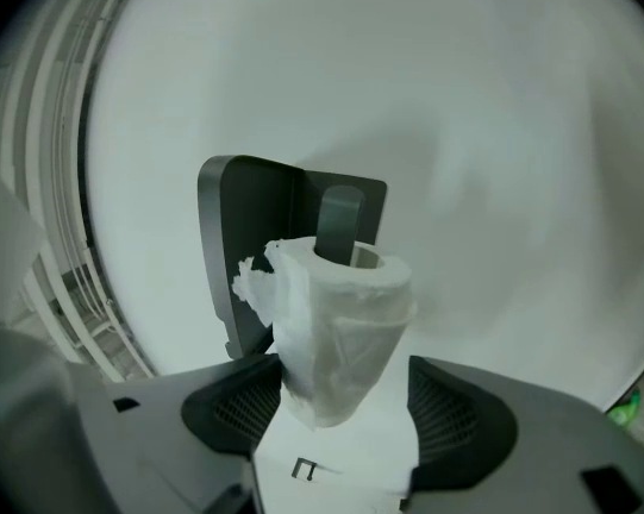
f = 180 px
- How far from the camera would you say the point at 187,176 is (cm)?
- 23 centimetres
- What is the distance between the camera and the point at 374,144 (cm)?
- 13 centimetres
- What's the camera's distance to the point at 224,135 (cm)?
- 18 centimetres
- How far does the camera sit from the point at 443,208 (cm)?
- 13 centimetres
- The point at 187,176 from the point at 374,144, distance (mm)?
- 259 millimetres
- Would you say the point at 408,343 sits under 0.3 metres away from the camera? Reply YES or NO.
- YES
